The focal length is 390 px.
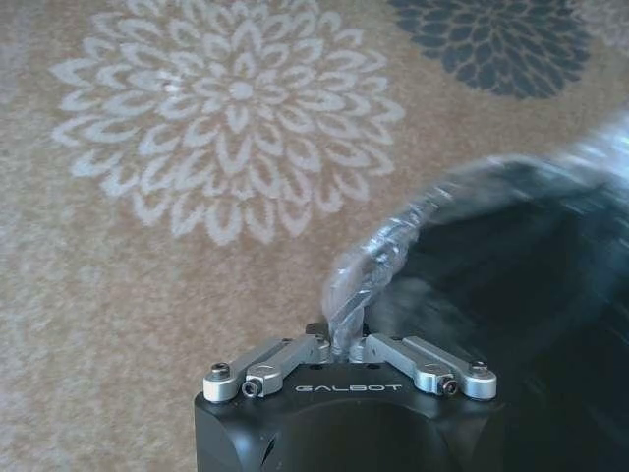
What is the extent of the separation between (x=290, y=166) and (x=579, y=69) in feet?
1.823

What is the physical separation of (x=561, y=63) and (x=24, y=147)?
81.6 cm

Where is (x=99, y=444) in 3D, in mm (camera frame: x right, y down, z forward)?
(-197, 185, 349)

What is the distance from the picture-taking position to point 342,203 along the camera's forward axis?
1.597 ft

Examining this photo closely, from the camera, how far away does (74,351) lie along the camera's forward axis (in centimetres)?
37.3

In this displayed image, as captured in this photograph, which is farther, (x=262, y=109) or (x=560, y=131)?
(x=560, y=131)

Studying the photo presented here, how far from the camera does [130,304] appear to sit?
1.307ft

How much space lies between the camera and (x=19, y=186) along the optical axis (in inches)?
16.64

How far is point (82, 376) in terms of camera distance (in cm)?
36.7

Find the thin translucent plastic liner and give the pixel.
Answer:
(369, 260)

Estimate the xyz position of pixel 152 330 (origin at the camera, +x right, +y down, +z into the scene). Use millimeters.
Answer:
(-166, 91, 393)

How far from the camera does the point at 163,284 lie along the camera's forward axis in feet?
1.349

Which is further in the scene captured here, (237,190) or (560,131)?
(560,131)

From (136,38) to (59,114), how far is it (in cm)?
15.2

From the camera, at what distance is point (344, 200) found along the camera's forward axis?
1.604 feet

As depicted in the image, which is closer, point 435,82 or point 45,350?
point 45,350

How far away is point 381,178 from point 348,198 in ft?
0.188

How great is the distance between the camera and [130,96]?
490 mm
